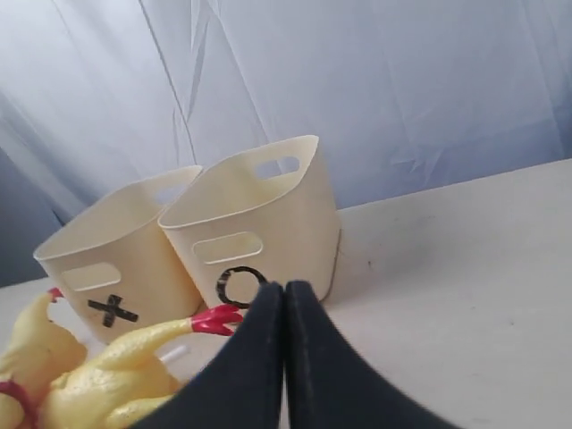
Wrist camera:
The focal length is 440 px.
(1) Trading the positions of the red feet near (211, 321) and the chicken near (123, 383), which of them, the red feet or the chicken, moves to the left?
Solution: The red feet.
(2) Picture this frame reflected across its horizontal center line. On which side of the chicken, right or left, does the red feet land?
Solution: Right.
